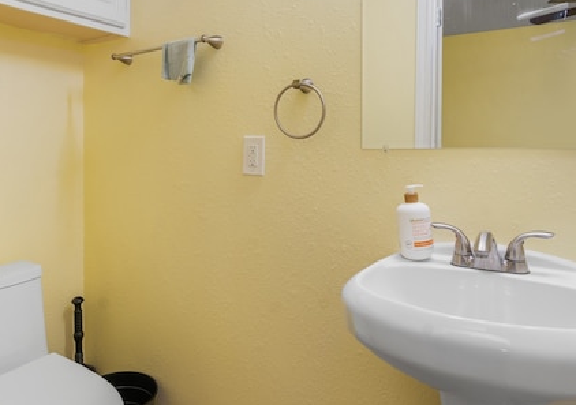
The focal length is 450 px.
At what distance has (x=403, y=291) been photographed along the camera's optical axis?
1029 millimetres

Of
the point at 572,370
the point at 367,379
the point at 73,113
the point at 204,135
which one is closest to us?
the point at 572,370

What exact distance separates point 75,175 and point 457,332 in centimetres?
168

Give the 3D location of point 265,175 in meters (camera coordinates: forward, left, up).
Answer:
(1.40, 0.07, 0.09)

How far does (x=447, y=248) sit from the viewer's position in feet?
3.69

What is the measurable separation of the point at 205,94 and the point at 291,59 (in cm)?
35

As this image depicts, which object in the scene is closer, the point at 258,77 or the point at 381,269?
the point at 381,269

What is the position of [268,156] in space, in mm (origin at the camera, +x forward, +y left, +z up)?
(1392, 64, 147)

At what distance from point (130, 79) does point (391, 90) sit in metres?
1.03

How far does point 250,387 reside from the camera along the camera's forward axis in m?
1.49

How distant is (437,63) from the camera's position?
114cm

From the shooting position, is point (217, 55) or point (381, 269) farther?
point (217, 55)

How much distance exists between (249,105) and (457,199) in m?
0.68

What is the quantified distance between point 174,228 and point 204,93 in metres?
0.50

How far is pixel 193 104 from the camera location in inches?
60.2

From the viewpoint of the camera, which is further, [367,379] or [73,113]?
[73,113]

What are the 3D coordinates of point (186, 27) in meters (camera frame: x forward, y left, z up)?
(1.52, 0.36, 0.62)

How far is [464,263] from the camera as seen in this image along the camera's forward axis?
1051 millimetres

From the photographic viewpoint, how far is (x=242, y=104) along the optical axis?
1.42 m

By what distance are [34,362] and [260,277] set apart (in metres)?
0.77

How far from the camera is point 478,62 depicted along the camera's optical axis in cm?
110

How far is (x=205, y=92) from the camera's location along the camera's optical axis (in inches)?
58.8

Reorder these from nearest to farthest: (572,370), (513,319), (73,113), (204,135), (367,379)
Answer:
(572,370), (513,319), (367,379), (204,135), (73,113)
